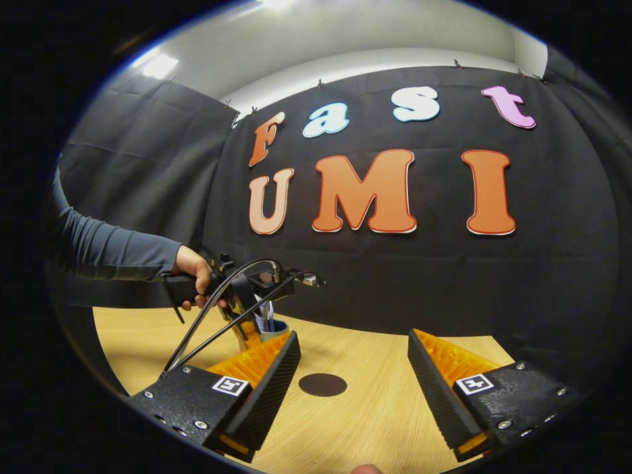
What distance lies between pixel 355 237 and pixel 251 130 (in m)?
1.02

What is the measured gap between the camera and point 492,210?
1.394 ft

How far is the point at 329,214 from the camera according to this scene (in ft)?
2.33

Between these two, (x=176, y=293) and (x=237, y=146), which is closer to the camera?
(x=176, y=293)

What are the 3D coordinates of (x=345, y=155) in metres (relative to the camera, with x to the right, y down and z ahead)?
(0.096, -0.327, 0.694)

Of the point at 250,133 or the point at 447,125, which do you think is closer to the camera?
the point at 447,125

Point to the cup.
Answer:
(278, 328)

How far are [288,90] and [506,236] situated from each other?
1.43 meters

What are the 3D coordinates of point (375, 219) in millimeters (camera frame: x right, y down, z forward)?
(178, -61, 616)

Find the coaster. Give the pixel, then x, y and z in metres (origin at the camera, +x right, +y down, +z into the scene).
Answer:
[322,385], at (-0.004, 0.296, 0.287)

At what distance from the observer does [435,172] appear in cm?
51.9

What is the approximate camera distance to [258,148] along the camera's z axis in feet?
3.34

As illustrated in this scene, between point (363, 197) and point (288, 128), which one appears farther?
point (288, 128)

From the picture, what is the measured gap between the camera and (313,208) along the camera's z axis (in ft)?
2.47

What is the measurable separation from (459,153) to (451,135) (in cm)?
7.8

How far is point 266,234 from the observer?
2.941ft

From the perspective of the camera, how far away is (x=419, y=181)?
1.785ft

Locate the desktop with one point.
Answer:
[376,408]

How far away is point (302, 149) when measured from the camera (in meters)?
0.82

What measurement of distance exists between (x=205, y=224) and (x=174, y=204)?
23.6 cm
